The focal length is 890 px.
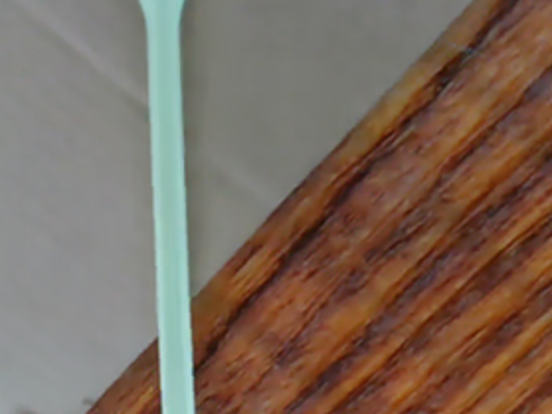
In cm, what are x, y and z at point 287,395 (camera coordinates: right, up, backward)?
(0.4, -7.2, -34.5)

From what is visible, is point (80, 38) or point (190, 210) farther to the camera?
point (190, 210)

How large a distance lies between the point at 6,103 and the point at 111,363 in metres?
0.104

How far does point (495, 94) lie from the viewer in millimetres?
309

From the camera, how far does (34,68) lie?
28.5 cm

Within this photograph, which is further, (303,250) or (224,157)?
(303,250)

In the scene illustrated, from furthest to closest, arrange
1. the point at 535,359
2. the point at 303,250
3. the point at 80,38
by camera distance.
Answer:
1. the point at 535,359
2. the point at 303,250
3. the point at 80,38

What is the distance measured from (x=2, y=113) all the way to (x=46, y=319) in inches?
3.05

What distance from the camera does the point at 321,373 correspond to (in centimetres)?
34.3

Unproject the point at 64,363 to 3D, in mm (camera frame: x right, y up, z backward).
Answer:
(-78, -58, -324)

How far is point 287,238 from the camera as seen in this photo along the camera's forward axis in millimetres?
321

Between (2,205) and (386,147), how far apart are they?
13.4cm

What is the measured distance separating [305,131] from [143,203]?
6.1 cm

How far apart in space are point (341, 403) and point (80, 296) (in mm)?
109

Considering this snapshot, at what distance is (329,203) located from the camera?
0.318 metres

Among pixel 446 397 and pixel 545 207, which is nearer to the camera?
pixel 545 207

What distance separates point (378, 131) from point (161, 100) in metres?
0.075

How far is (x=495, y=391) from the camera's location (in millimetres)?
353

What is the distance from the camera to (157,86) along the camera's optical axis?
0.288 meters

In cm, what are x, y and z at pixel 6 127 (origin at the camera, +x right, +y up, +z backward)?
(-9.0, 2.7, -29.1)

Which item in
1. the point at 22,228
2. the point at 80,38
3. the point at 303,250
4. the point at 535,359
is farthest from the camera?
the point at 535,359

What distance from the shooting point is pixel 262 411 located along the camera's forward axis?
1.135 feet

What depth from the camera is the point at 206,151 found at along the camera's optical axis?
0.302m
